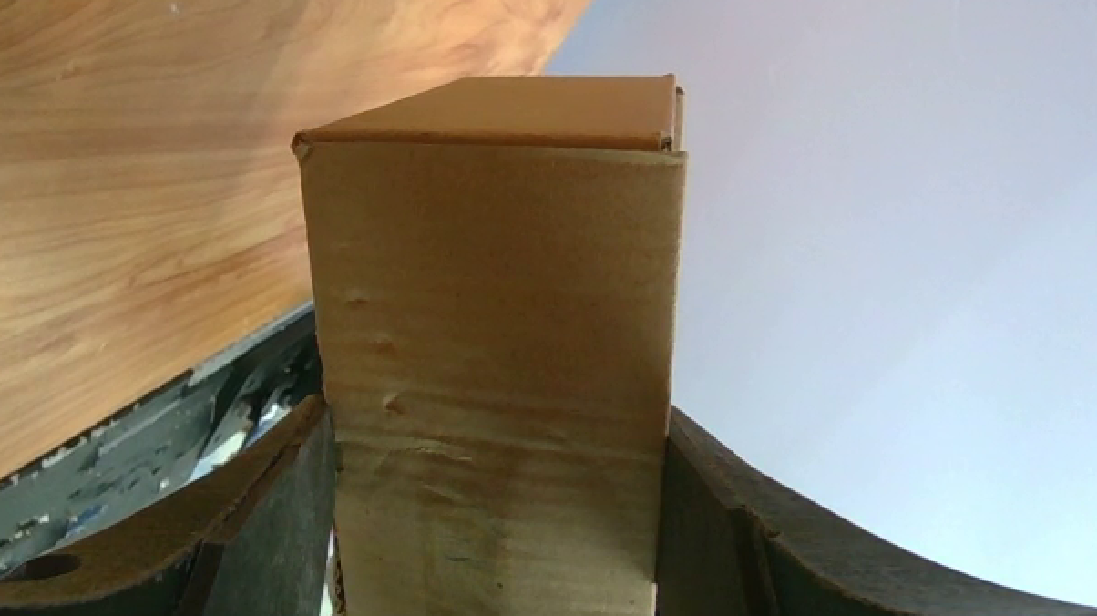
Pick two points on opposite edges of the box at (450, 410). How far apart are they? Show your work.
Real size ~ 5.6 cm
Edge pixels: (332, 410), (669, 410)
Apparent size = 669 - 332 = 337 px
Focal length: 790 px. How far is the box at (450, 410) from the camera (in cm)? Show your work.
Distance from the camera = focal length * real size / apparent size = 790 * 5.6 / 337 = 13.1 cm
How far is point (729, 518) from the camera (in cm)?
9.2
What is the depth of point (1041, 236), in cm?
67.0
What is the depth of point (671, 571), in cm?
12.0
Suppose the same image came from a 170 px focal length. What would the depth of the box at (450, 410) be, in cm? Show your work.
Distance from the camera = focal length * real size / apparent size = 170 * 5.6 / 337 = 2.8 cm
